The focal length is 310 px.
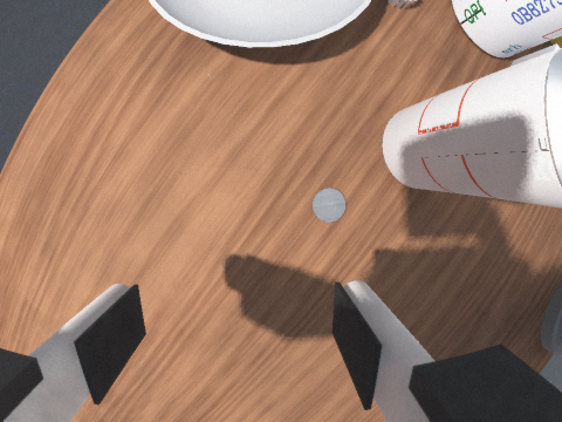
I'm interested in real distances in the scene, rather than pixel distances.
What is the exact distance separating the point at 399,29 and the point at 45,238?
290 millimetres

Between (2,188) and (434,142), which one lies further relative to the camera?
(2,188)

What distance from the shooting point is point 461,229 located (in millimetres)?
201

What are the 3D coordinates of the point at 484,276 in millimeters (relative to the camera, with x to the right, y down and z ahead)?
(160, 51, 207)

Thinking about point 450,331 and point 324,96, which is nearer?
point 324,96

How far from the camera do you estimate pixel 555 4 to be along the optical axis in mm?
99

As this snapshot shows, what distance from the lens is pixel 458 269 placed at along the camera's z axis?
8.05 inches

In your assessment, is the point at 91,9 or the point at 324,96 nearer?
the point at 324,96

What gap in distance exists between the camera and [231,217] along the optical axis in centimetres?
18.8

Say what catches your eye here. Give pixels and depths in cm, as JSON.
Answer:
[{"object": "coin", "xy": [329, 204], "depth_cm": 18.9}, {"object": "can", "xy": [516, 135], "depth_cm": 7.4}]

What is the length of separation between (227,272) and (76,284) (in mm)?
112

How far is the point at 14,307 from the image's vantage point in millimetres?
183

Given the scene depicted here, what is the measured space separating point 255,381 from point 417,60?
0.25 meters

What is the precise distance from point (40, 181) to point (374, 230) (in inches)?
9.14

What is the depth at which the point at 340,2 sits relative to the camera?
0.16m

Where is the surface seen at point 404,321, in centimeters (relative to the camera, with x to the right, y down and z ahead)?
(9.0, 8.0, 20.6)

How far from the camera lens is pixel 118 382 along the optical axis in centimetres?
19.6

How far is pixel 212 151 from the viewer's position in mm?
182
